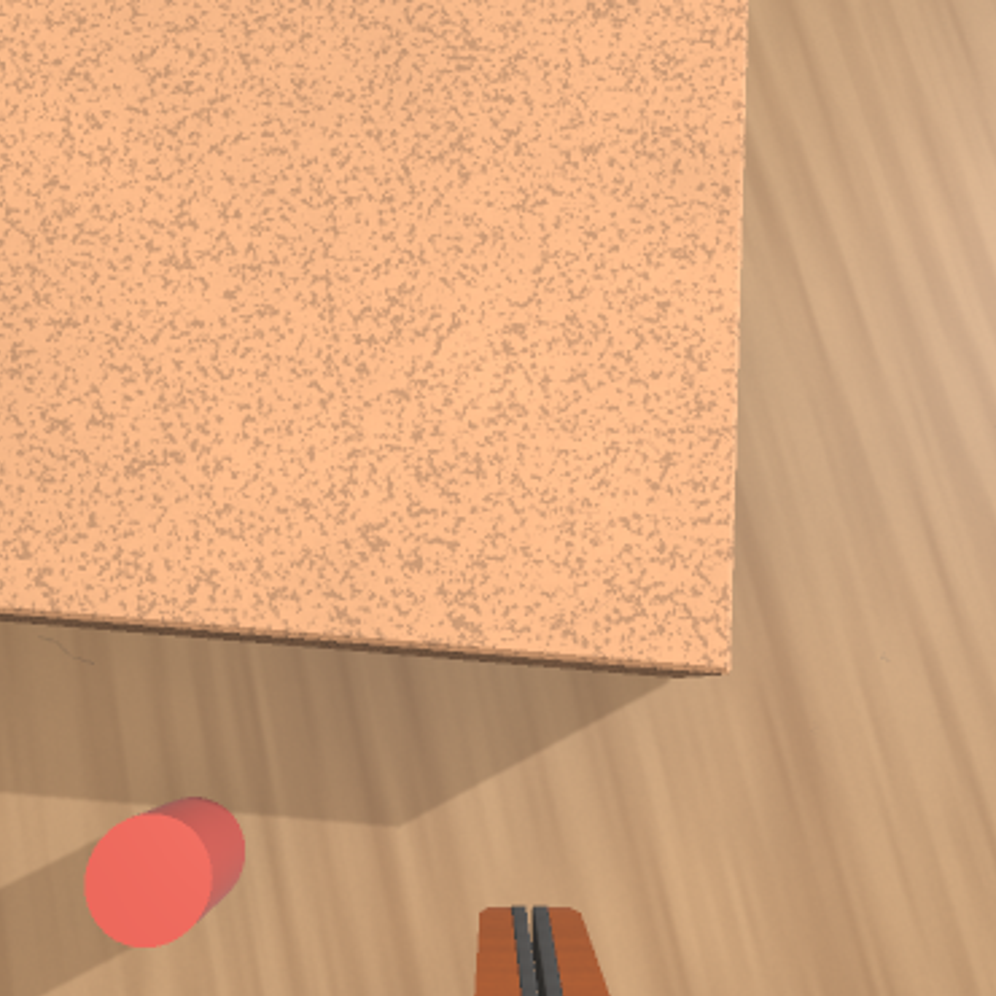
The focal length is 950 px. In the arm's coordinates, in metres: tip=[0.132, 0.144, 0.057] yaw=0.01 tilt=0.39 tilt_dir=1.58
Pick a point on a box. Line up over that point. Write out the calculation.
Box: at (313, 329)
Spot straight below the gripper: (511, 877)
Offset right in the picture ≈ -0.028 m
Offset up in the picture ≈ 0.075 m
Picture right, in the arm's axes = (cos(yaw), sin(yaw)) = (cos(0.01), sin(0.01)) = (1.000, 0.010)
Picture up, in the arm's axes = (-sin(yaw), cos(yaw)) = (-0.010, 1.000)
Move = offset right × picture right + offset up × picture up = -0.028 × (1.000, 0.010) + 0.075 × (-0.010, 1.000) = (-0.029, 0.075) m
Target = tip + move = (0.132, 0.144) + (-0.029, 0.075) = (0.103, 0.219) m
Length of the move = √((-0.029)² + 0.075²) = 0.080 m
Lined up before the move (within 0.02 m)? 0.080 ≥ 0.02, so no
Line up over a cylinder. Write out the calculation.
Cylinder: at (162, 870)
Spot straight below the gripper: (511, 877)
Offset right in the picture ≈ -0.047 m
Offset up in the picture ≈ 0.004 m
Picture right, in the arm's axes = (cos(yaw), sin(yaw)) = (cos(0.01), sin(0.01)) = (1.000, 0.010)
Picture up, in the arm's axes = (-sin(yaw), cos(yaw)) = (-0.010, 1.000)
Move = offset right × picture right + offset up × picture up = -0.047 × (1.000, 0.010) + 0.004 × (-0.010, 1.000) = (-0.047, 0.004) m
Target = tip + move = (0.132, 0.144) + (-0.047, 0.004) = (0.085, 0.148) m
Length of the move = √((-0.047)² + 0.004²) = 0.047 m
Lined up before the move (within 0.02 m)? 0.047 ≥ 0.02, so no
